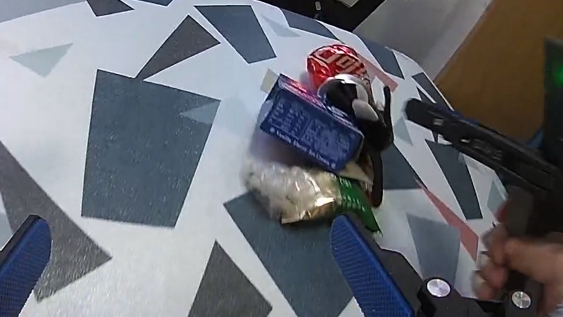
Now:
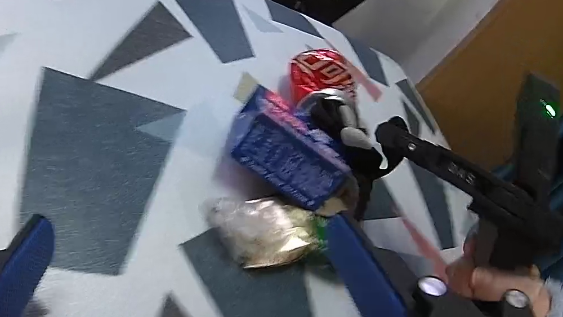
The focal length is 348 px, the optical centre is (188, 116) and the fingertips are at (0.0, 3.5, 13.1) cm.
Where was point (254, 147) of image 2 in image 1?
[279, 118]
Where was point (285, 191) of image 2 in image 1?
[309, 156]
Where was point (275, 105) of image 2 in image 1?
[295, 88]
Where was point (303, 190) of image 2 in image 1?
[324, 154]
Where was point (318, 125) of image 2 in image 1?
[334, 104]
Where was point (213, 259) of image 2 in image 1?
[253, 216]
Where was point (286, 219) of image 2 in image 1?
[313, 180]
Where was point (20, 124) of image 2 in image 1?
[82, 113]
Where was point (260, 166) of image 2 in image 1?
[286, 134]
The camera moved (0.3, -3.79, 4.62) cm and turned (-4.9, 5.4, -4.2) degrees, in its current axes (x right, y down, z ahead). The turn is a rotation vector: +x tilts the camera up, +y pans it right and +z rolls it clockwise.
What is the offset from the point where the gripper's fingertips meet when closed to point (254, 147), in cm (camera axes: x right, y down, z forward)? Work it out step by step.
Same point in image 1: (279, 118)
Lens distortion: small
Without the rotation = (279, 118) rotated by (4.9, -5.4, 4.2) degrees = (246, 94)
Parallax in y = 94 - 147 = -53 px
Pixels from centre = 94 - 116 = -22 px
Depth = (focal length * move down - pixels from centre * move ahead) / parallax = (348 * (-3.79) - (-22) * 4.62) / (-53) = (-1318.92 - (-101.64)) / (-53) = -1217.28 / (-53) = 23.0 cm
Right of the camera = (x - centre x) * depth / focal length = (254 - 188) * 23.0 / 348 = 4.4 cm
Down from the camera = (y - centre y) * depth / focal length = (147 - 116) * 23.0 / 348 = 2.0 cm
Offset = (right, down, depth) - fingertips = (4.4, 2.0, 23.0) - (0.0, 3.5, 13.1) = (4.4, -1.5, 9.9) cm
Would the fingertips close on that exact spot? no
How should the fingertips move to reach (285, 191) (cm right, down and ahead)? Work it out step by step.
Same point in image 1: (309, 156)
Lens distortion: small
Without the rotation = (309, 156) rotated by (4.9, -5.4, 4.2) degrees = (271, 133)
Parallax in y = 133 - 191 = -58 px
Pixels from centre = 133 - 116 = 17 px
Depth = (focal length * move down - pixels from centre * move ahead) / parallax = (348 * (-3.79) - 17 * 4.62) / (-58) = (-1318.92 - 78.54) / (-58) = -1397.46 / (-58) = 24.1 cm
Right of the camera ~ 7.0 cm
Down from the camera ~ 5.4 cm
Offset = (right, down, depth) - fingertips = (7.0, 5.4, 24.1) - (0.0, 3.5, 13.1) = (7.0, 1.9, 11.0) cm
Would the fingertips close on that exact spot? no
